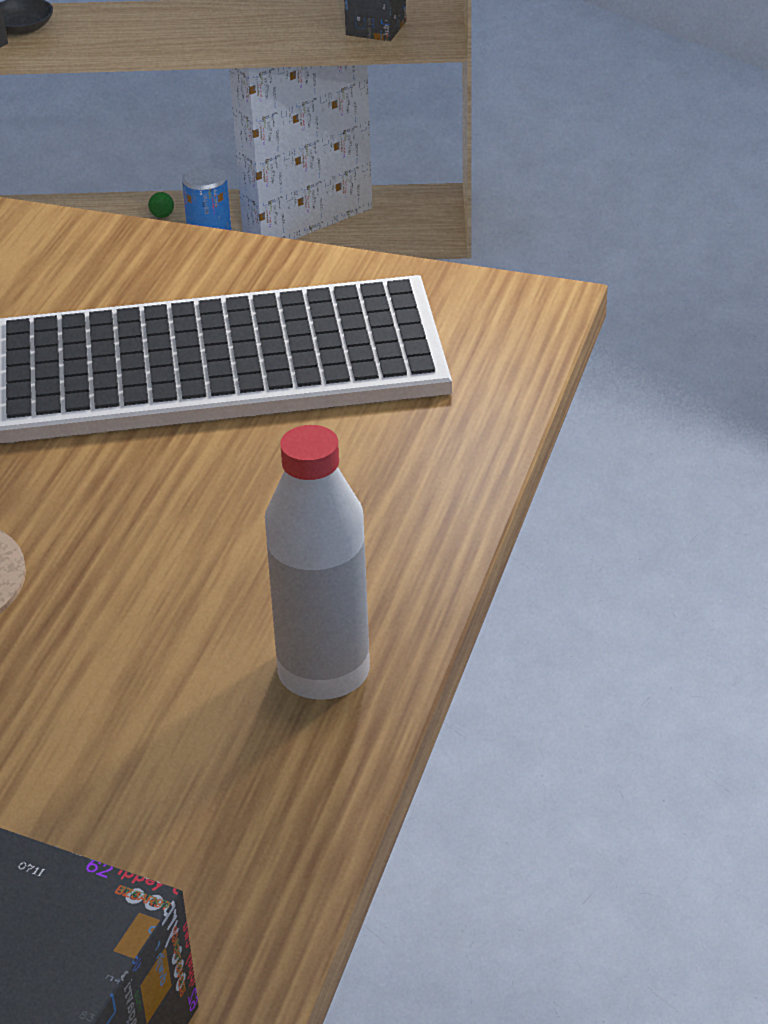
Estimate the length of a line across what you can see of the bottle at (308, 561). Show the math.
Actual size ≈ 5.1 cm
Opposite edges: (268, 564), (364, 559)
Apparent size = √((364 - 268)² + (564 - 559)²) = 96 px
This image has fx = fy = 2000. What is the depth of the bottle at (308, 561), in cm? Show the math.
Distance = focal length × actual size / apparent size = 2000 × 5.1 / 96 = 106.2 cm
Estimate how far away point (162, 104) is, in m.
3.38
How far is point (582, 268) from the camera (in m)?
2.95
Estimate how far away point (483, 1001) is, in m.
1.94
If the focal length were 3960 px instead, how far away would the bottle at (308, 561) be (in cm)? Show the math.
Distance = focal length × actual size / apparent size = 3960 × 5.1 / 96 = 210.4 cm
